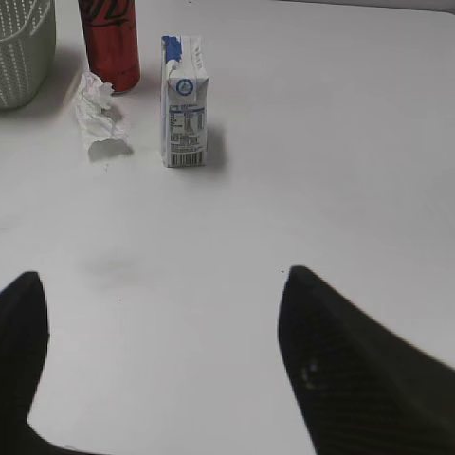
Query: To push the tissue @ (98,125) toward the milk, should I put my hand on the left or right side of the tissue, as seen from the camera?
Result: left
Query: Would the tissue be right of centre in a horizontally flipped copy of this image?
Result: yes
